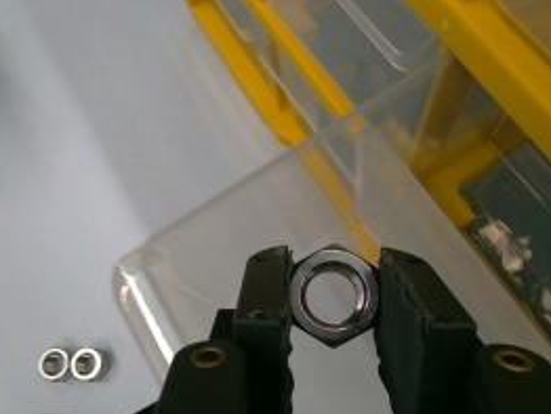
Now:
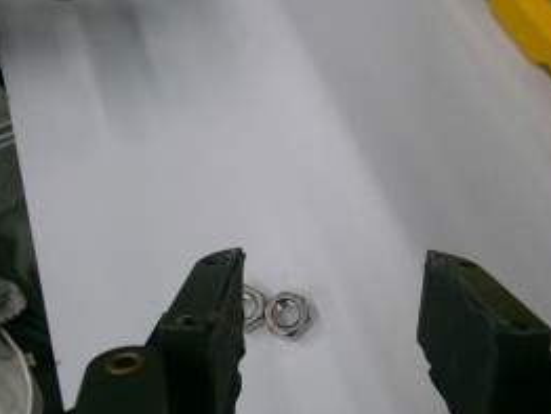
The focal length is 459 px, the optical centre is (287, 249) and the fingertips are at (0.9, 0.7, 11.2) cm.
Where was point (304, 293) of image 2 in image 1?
[103, 343]
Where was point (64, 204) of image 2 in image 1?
out of view
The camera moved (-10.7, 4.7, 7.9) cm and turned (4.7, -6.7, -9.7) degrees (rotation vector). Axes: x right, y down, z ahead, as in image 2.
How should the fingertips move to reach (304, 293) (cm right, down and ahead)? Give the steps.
Match in image 1: (103, 343)
Lens distortion: small
Without the rotation = (103, 343) rotated by (-4.7, 6.7, 9.7) degrees = (144, 351)
Shift in x = 144 - 304 = -160 px
Pixels from centre = 144 - 287 = -143 px
Depth = (focal length * move right - pixels from centre * move ahead) / shift = (459 * (-10.7) - (-143) * 7.9) / (-160) = (-4911.3 - (-1129.7)) / (-160) = -3781.6 / (-160) = 23.6 cm
Right of the camera = (x - centre x) * depth / focal length = (304 - 287) * 23.6 / 459 = 0.9 cm
Down from the camera = (y - centre y) * depth / focal length = (293 - 249) * 23.6 / 459 = 2.3 cm
Offset = (right, down, depth) - fingertips = (0.9, 2.3, 23.6) - (0.9, 0.7, 11.2) = (0.0, 1.6, 12.4) cm
Between the fingers? no
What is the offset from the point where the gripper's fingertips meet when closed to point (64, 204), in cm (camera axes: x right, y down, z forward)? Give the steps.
Match in image 1: out of view, so can't triangulate
Depth by eye: about 28.4 cm
Right of the camera = (x - centre x) * depth / focal length = (64 - 287) * 28.4 / 459 = -13.8 cm
Down from the camera = (y - centre y) * depth / focal length = (204 - 249) * 28.4 / 459 = -2.8 cm
Offset = (right, down, depth) - fingertips = (-13.8, -2.8, 28.4) - (0.9, 0.7, 11.2) = (-14.7, -3.5, 17.2) cm
Between the fingers? no
